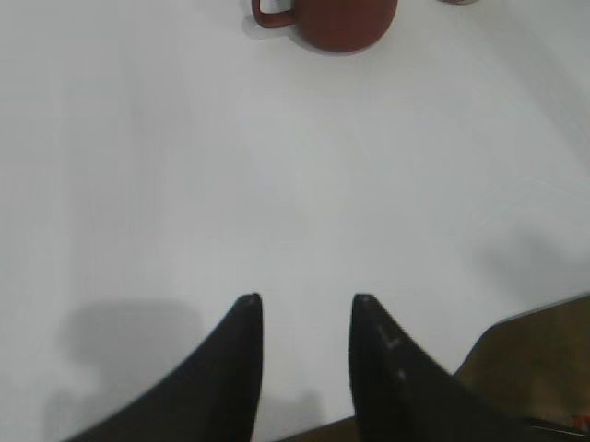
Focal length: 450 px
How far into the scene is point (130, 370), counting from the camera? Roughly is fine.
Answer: 26 centimetres
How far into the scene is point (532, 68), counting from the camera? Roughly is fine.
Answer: 37 centimetres
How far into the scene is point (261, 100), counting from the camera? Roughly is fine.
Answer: 36 centimetres
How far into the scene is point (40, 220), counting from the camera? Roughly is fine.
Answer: 31 centimetres
